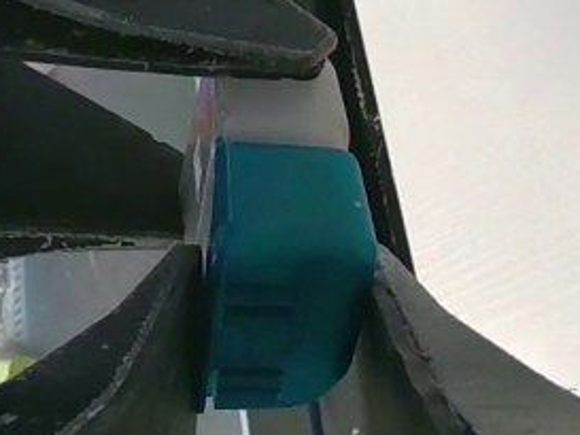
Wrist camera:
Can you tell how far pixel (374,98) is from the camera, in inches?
Around 17.4 in.
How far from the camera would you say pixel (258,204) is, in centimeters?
Around 12.3 cm.
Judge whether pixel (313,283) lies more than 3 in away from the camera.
Yes.
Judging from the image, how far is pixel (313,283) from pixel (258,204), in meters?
Around 0.014 m.
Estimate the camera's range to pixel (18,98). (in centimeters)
Around 18.4 cm.
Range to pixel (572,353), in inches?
Around 13.2 in.
